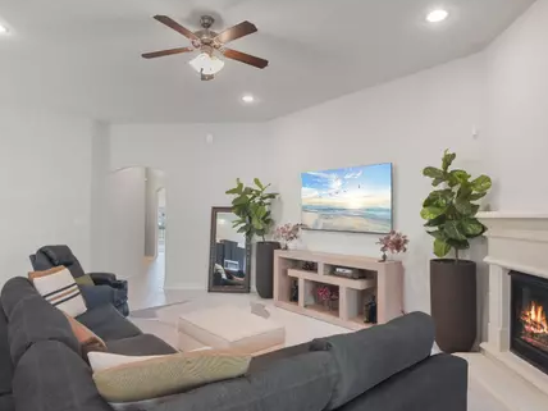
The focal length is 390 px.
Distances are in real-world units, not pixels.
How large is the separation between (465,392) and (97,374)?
162 centimetres

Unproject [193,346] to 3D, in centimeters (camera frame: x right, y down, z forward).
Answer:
(-62, 108, 293)

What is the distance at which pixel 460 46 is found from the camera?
3586 mm

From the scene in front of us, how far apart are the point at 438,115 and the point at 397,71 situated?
65 cm

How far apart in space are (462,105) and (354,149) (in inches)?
56.8

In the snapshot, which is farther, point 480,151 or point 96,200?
point 96,200

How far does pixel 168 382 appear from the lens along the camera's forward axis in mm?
1122

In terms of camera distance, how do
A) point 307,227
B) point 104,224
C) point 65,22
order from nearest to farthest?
point 65,22
point 307,227
point 104,224

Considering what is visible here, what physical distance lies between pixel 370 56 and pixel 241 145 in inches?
123

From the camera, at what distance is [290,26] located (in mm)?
3197

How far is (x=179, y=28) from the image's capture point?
2704mm

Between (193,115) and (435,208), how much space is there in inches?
158

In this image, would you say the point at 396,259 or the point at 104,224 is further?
the point at 104,224

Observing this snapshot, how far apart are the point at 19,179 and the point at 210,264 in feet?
10.1

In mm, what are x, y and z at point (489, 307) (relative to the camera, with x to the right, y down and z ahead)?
(1824, 869, 3256)

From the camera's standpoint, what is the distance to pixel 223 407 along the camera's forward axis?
103cm

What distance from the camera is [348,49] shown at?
11.9ft

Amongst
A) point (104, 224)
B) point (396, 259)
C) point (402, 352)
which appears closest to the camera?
point (402, 352)

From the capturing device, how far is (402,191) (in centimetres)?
439

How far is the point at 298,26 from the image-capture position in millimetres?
3191

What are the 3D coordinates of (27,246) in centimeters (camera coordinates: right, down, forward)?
(-365, 61, 568)

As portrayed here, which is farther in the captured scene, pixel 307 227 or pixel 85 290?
pixel 307 227

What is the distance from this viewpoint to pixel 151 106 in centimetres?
559
